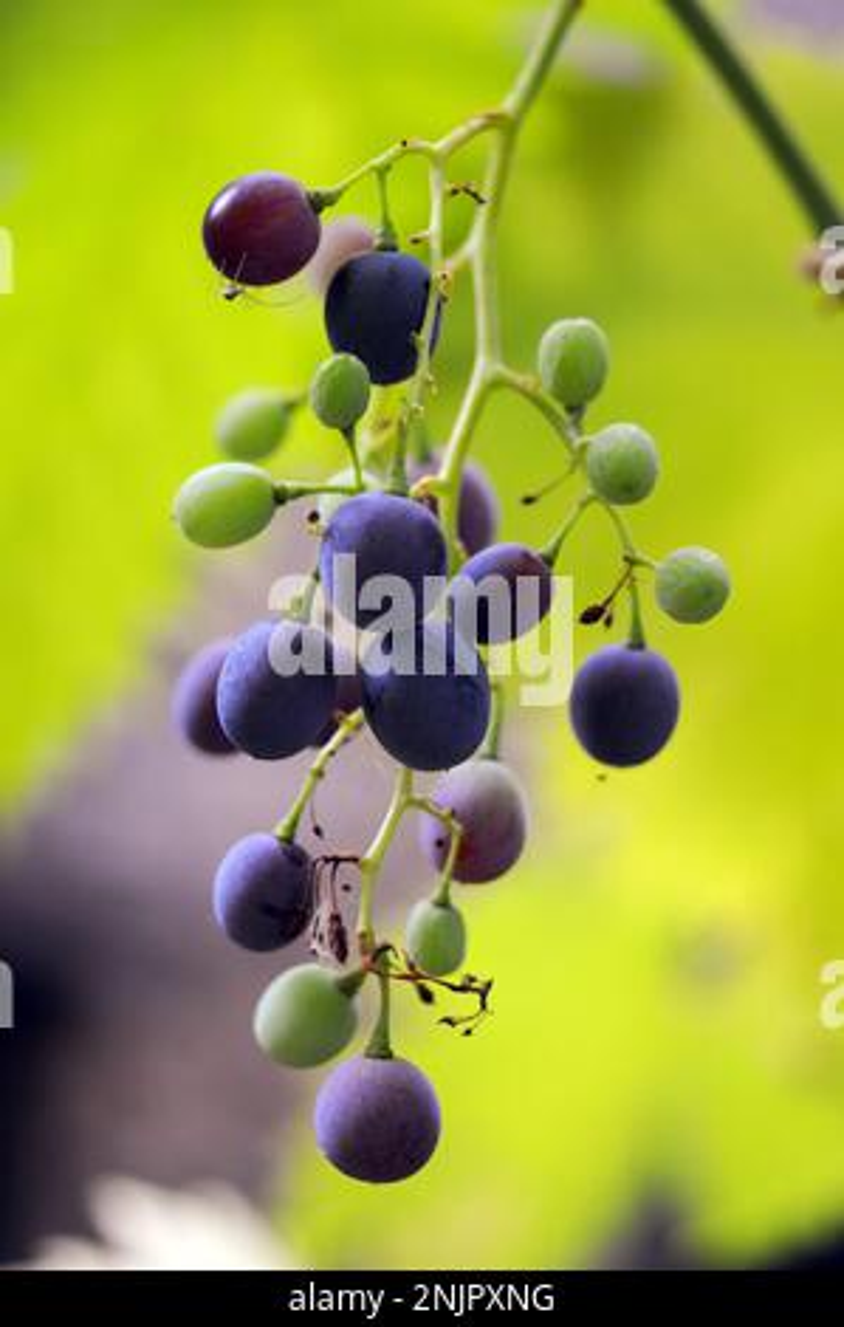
- With the gripper opened to 4.5 inches, will the cluster of unripe grapes located at [379, 673] fit between the fingers?
A) No
B) Yes
- B
- Measured side to side, is the grape located at [427, 695] larger than 1 inch?
A) Yes
B) No
- B
